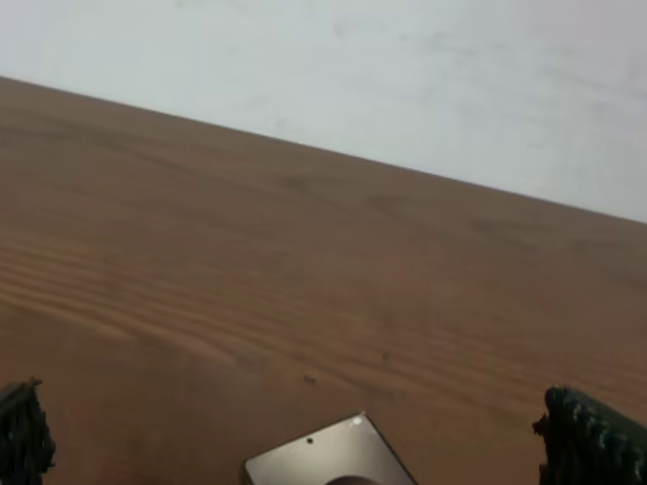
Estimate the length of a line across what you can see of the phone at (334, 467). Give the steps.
True span ≈ 8.1 cm
Endpoints: (244, 467), (404, 467)
Span in pixels = 404 - 244 = 160 px
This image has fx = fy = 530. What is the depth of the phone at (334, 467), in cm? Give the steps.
Distance = focal length · true span / span in pixels = 530 · 8.1 / 160 = 26.8 cm
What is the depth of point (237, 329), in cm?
34.4
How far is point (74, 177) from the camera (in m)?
0.460
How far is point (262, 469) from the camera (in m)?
0.254
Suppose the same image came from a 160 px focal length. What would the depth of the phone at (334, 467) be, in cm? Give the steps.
Distance = focal length · true span / span in pixels = 160 · 8.1 / 160 = 8.1 cm
